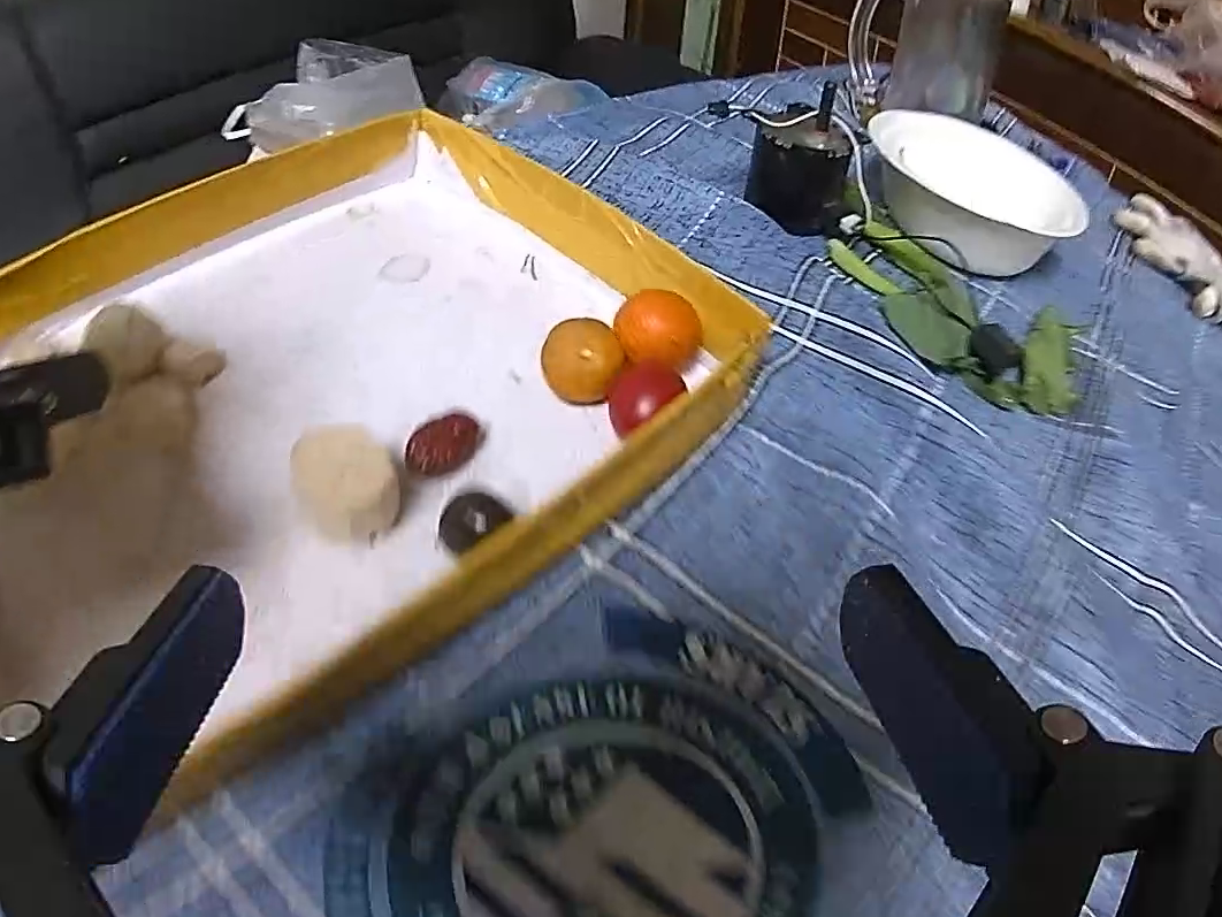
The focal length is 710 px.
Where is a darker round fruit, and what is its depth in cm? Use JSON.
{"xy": [474, 520], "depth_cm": 21.4}
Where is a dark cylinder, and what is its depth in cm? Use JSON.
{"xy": [796, 175], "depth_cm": 35.1}
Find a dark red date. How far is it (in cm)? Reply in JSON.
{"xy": [442, 442], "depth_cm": 24.1}
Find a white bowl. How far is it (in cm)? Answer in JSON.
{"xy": [975, 186], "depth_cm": 38.9}
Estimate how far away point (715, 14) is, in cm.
126.3
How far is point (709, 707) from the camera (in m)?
0.189
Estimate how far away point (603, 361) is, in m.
0.264
